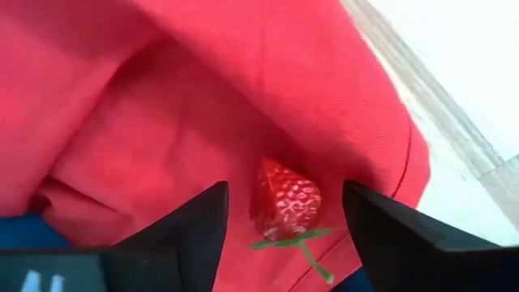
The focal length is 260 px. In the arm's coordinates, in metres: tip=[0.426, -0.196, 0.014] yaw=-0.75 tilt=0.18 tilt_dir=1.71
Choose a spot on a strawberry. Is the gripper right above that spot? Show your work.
Strawberry: at (285, 201)
Where the gripper would land: (290, 191)
Offset right in the image ≈ -0.001 m
Offset up in the image ≈ 0.000 m
Image right, in the arm's axes = (cos(yaw), sin(yaw)) = (cos(-0.75), sin(-0.75)) = (0.732, -0.682)
Image up, in the arm's axes = (-sin(yaw), cos(yaw)) = (0.682, 0.732)
Move = offset right × image right + offset up × image up = -0.001 × (0.732, -0.682) + 0.000 × (0.682, 0.732) = (-0.001, 0.001) m
Goal = tip + move = (0.426, -0.196) + (-0.001, 0.001) = (0.425, -0.195) m
Length of the move = √((-0.001)² + 0.001²) = 0.001 m
Lined up (within 0.02 m)? 0.001 < 0.02, so yes
